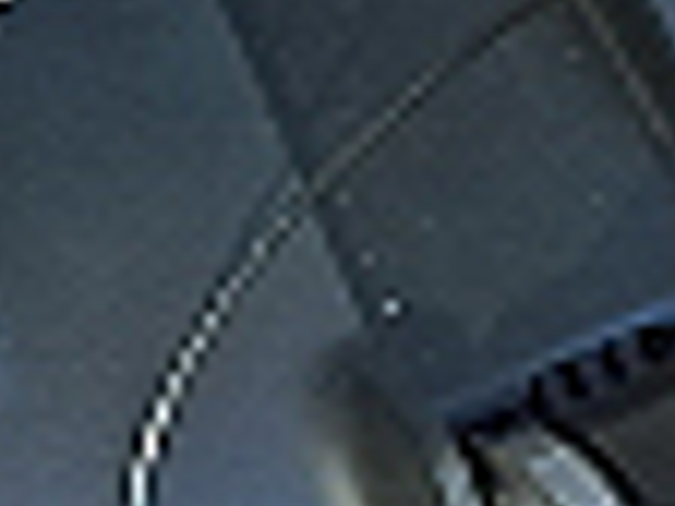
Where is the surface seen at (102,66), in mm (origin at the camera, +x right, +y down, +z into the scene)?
(-95, -76, 447)

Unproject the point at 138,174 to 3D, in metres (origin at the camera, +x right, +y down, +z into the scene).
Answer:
(-0.078, -0.031, 0.436)

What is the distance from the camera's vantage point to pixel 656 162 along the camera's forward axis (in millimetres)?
508

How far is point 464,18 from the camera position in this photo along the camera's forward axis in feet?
1.722

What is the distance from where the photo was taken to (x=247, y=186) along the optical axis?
441 mm

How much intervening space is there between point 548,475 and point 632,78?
0.797ft

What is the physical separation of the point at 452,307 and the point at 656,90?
0.498 feet

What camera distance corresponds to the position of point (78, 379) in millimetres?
409

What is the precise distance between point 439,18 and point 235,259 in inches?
6.83

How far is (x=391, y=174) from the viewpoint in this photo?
48.7cm

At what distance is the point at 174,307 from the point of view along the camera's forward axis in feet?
1.385

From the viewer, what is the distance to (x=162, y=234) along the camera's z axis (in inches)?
16.93

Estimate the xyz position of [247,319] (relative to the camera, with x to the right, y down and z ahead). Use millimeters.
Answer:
(-34, 26, 425)

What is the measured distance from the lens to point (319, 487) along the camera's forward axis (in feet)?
1.340

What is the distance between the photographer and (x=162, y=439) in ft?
1.333
